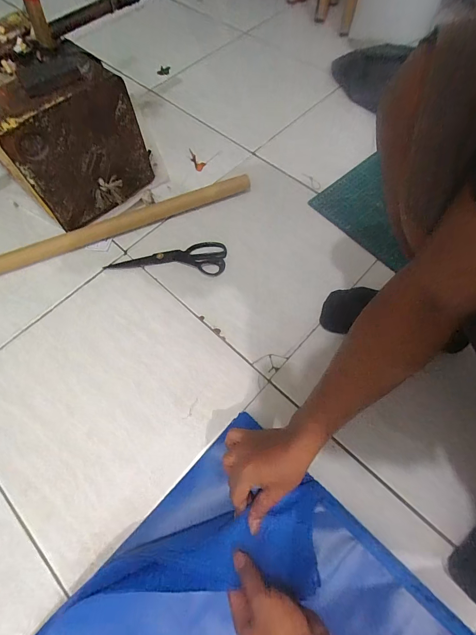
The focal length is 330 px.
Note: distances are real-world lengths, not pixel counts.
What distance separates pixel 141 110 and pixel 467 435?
1.00 meters

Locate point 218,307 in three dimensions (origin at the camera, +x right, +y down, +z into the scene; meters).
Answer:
(-0.037, -0.020, 0.620)

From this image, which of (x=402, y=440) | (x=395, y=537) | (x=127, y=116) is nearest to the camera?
(x=395, y=537)

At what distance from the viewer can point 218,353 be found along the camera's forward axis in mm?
579

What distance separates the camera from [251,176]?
0.74 meters

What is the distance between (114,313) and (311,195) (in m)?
0.49

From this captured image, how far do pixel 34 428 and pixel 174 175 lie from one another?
1.912 feet

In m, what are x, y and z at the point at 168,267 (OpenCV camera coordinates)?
(-0.137, -0.099, 0.652)

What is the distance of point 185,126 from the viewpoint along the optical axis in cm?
83.6

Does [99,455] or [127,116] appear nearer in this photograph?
[99,455]

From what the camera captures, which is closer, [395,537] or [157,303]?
[395,537]

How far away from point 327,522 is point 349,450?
4.20 inches

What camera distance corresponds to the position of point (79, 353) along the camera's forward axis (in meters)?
0.59

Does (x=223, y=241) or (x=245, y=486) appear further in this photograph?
(x=223, y=241)

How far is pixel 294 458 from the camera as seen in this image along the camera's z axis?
1.317 ft

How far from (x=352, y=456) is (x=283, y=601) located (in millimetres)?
223

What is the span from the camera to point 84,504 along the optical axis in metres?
0.49

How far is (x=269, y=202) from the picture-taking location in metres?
0.73

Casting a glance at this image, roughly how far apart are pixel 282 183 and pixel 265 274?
24.1cm

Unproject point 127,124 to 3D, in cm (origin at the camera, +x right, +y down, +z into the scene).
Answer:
(-20.9, -36.5, 61.4)

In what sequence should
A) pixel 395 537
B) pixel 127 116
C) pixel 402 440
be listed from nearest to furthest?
1. pixel 395 537
2. pixel 402 440
3. pixel 127 116

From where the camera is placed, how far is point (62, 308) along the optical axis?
2.055 ft

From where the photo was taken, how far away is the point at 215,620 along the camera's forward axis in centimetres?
43.1
